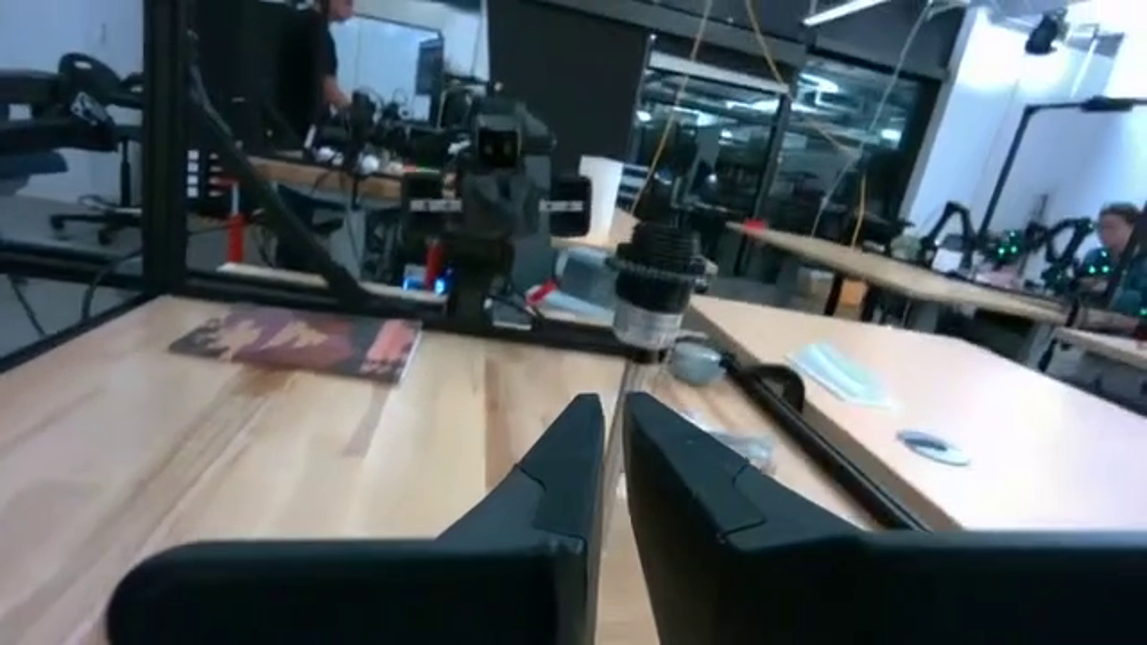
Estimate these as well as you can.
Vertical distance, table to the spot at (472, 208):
17.1cm
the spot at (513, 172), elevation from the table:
20.9cm
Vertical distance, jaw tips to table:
19.5cm
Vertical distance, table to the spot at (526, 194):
19.3cm
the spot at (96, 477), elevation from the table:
0.0cm
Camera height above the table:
24.1cm
